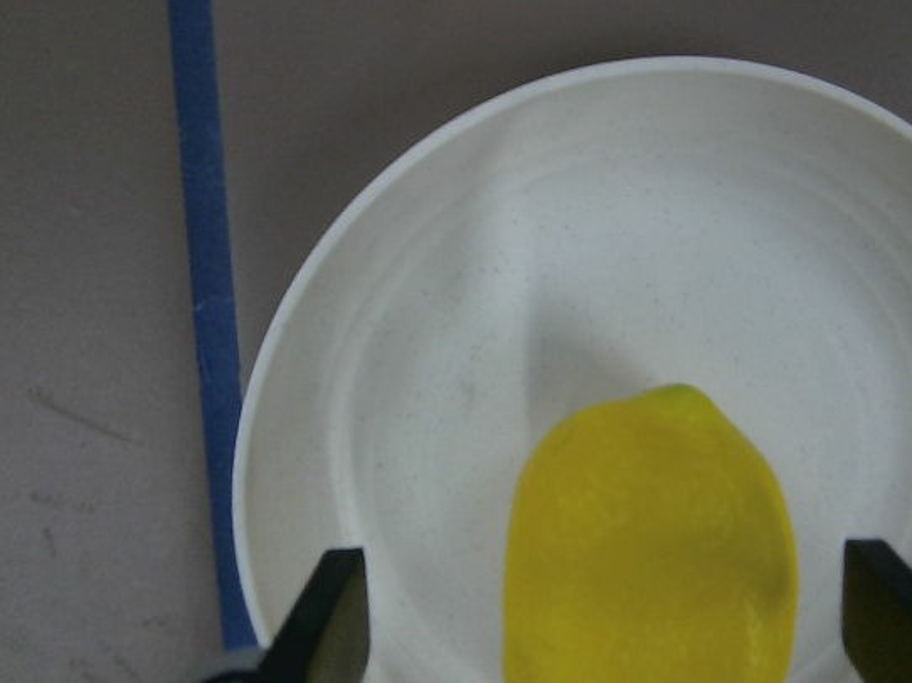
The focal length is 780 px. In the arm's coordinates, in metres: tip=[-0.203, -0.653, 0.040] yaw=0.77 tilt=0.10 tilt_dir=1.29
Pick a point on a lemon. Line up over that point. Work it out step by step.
Lemon: pixel (655, 534)
Spot straight below the gripper: (587, 529)
Error right in the picture: about 0.015 m
Error up in the picture: about 0.000 m
Picture right, in the arm's axes = (cos(yaw), sin(yaw)) = (cos(0.77), sin(0.77)) = (0.718, 0.696)
Picture up, in the arm's axes = (-sin(yaw), cos(yaw)) = (-0.696, 0.718)
Move = error right * picture right + error up * picture up = 0.015 * (0.718, 0.696) + 0.000 * (-0.696, 0.718) = (0.011, 0.010) m
Goal = tip + move = (-0.203, -0.653) + (0.011, 0.010) = (-0.192, -0.643) m
Length of the move = sqrt(0.011^2 + 0.010^2) = 0.015 m
Lined up already (within 0.02 m)? 0.015 < 0.02, so yes
